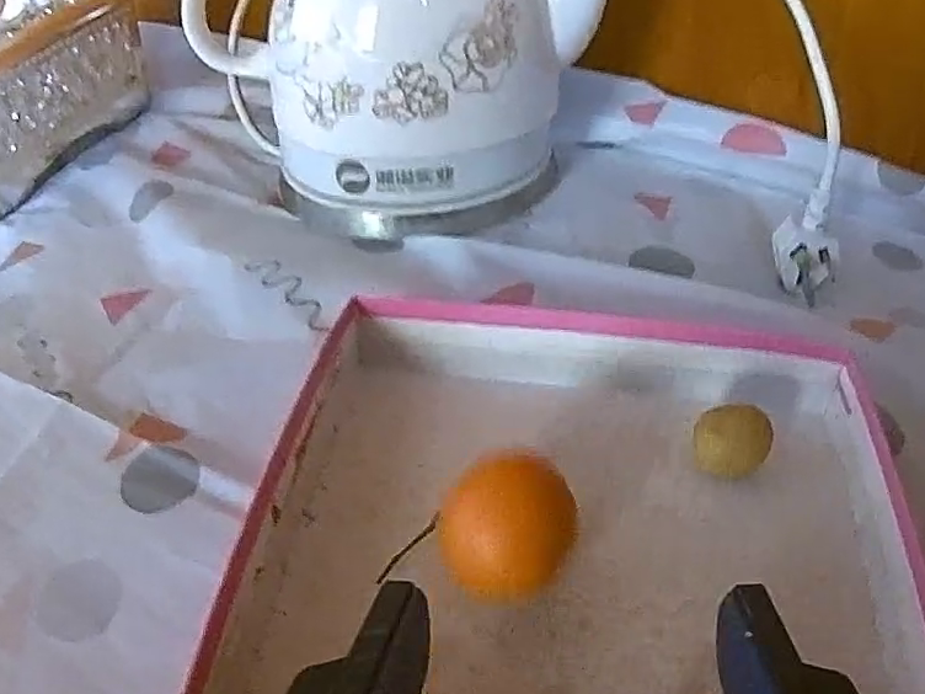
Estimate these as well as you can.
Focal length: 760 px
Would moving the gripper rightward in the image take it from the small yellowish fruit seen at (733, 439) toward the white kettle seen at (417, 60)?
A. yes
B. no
B. no
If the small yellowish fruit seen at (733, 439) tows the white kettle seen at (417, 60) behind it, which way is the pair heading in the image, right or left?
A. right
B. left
A. right
